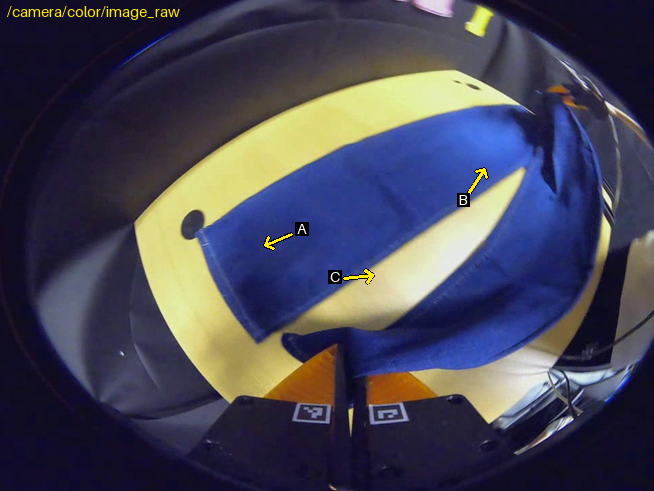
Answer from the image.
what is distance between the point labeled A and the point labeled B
roughly 405 mm
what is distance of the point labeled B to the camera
roughly 302 mm
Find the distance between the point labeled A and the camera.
roughly 299 mm
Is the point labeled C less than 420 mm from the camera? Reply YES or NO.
YES
